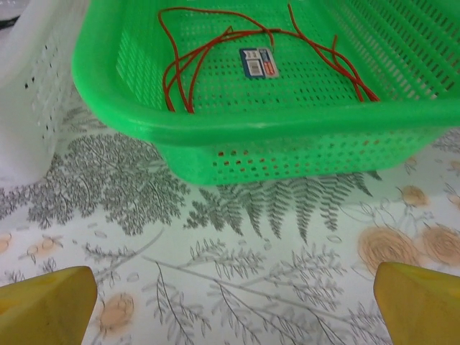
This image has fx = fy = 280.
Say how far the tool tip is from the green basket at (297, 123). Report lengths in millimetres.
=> about 66 mm
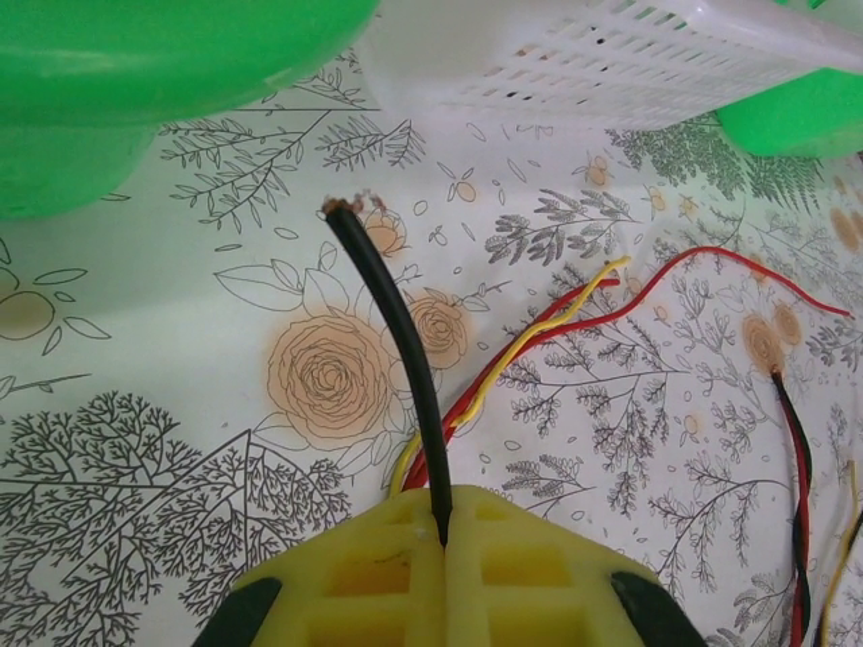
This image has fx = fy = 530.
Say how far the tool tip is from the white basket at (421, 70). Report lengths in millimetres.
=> about 143 mm
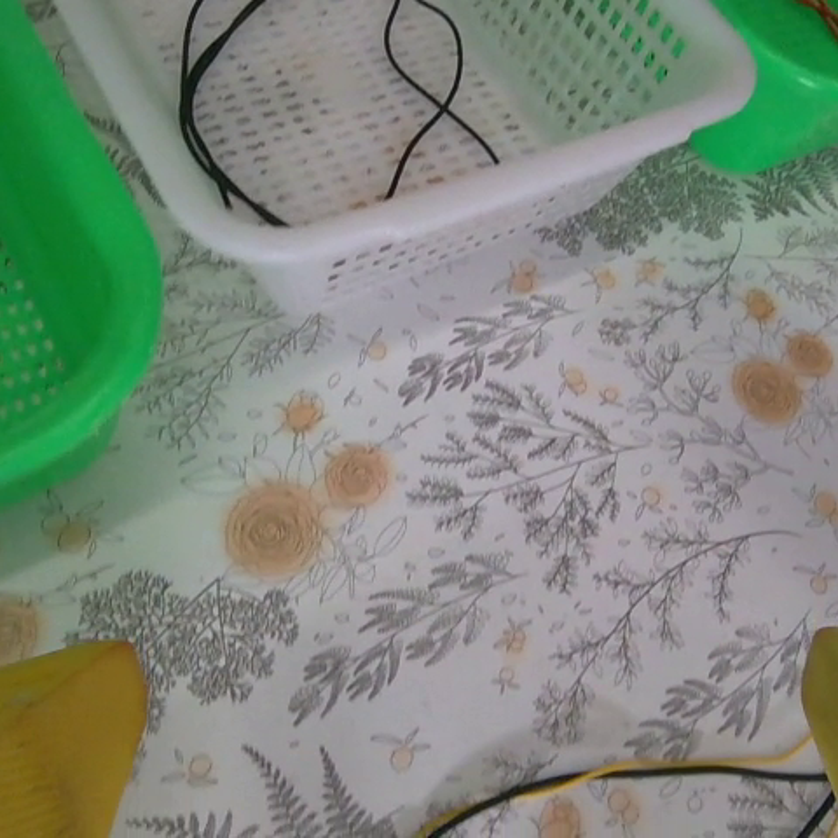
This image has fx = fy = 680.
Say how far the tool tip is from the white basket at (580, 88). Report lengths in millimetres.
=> about 363 mm
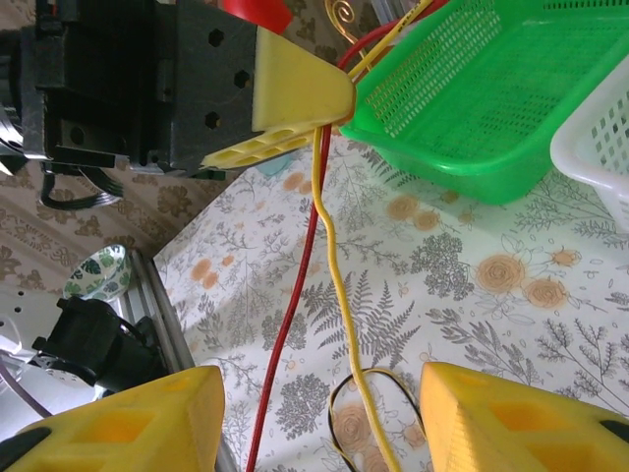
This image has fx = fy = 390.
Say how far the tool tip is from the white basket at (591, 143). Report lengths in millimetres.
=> about 301 mm
